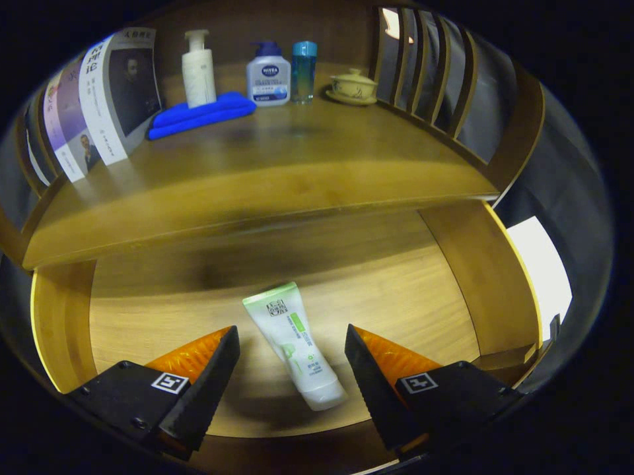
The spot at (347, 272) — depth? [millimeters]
about 229 mm
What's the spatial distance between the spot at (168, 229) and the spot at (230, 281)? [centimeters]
about 11.8 cm
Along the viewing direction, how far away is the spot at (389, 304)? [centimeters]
about 21.1 cm
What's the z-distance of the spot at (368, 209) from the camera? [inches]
about 5.3 in
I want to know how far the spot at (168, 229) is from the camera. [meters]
about 0.106 m
